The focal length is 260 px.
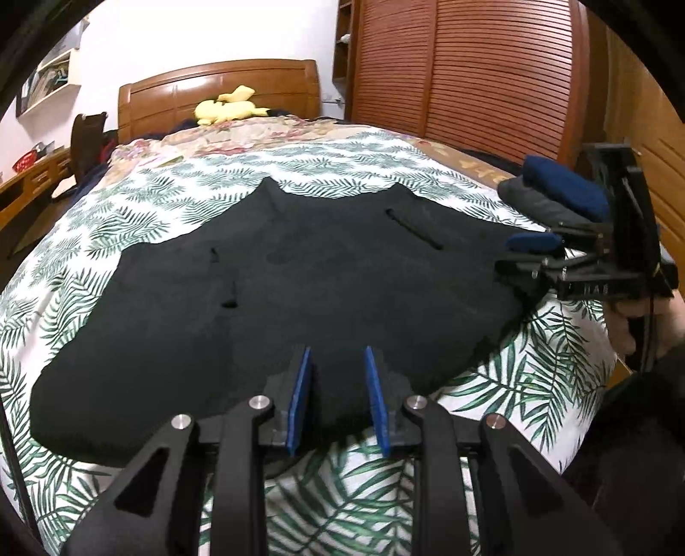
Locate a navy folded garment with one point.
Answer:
(561, 195)

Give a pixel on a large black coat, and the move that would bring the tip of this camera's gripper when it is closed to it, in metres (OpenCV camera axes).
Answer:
(300, 295), offset (-0.027, -0.027, 0.047)

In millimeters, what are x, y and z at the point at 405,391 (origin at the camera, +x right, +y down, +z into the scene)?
(23, 38, 86)

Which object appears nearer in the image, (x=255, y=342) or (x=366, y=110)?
(x=255, y=342)

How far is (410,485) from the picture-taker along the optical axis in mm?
110

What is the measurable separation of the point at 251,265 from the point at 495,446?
19.9cm

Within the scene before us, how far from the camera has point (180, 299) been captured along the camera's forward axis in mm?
173

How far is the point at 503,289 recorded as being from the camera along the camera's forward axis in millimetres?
196

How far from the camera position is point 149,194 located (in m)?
0.455

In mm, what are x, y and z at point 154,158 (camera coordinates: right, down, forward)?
(-855, -581, 883)

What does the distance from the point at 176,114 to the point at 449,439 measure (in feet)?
6.357

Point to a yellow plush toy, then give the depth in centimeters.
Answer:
[227, 109], 123.7 centimeters

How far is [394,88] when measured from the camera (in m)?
1.109

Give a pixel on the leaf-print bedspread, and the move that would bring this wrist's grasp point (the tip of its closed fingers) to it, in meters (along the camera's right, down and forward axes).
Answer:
[180, 188], offset (-0.368, -0.255, 0.365)

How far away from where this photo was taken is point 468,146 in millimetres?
872

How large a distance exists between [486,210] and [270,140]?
921 millimetres

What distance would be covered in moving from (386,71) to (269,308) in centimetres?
156.4

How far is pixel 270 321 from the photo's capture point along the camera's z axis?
163 mm

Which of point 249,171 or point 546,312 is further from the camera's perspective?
point 249,171

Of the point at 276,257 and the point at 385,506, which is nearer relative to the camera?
the point at 385,506

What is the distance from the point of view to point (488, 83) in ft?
2.157
